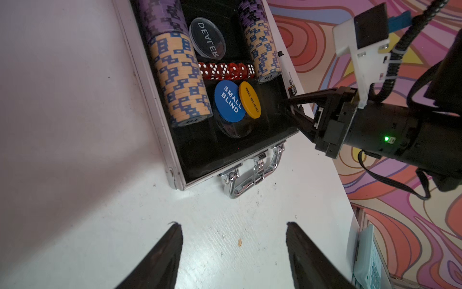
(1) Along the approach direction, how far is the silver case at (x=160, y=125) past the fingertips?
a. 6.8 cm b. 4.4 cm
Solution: a.
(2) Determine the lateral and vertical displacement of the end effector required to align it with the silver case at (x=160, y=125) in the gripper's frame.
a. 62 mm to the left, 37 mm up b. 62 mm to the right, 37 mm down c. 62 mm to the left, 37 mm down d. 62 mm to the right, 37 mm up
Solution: a.
